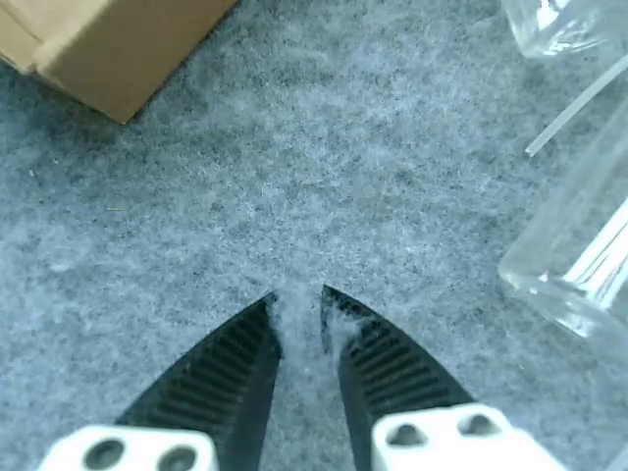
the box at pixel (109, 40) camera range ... 11.8cm.
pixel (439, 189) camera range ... 13.9cm.
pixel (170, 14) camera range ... 12.8cm.
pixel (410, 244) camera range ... 13.8cm.
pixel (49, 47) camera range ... 10.9cm.
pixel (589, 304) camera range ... 13.2cm.
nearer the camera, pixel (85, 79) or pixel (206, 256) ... Pixel (85, 79).
